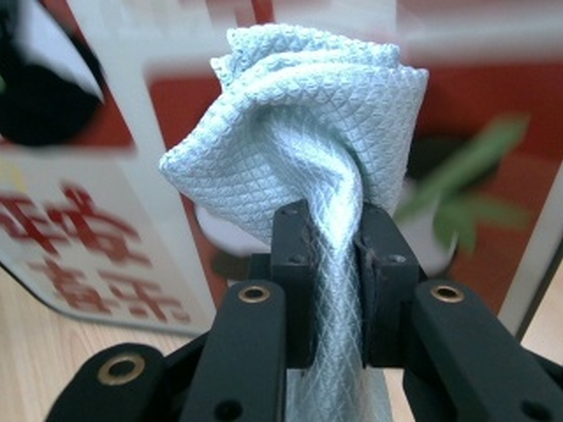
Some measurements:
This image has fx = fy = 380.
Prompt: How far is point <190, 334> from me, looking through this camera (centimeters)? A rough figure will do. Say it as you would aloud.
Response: twenty-five centimetres

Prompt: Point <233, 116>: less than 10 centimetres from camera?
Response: yes

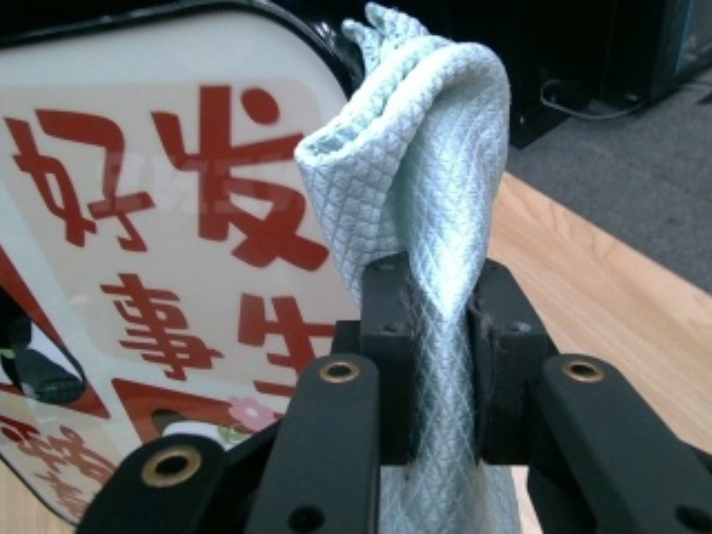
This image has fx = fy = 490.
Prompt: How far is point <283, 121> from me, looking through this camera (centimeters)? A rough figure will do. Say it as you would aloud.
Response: twelve centimetres

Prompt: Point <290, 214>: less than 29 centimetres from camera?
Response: yes

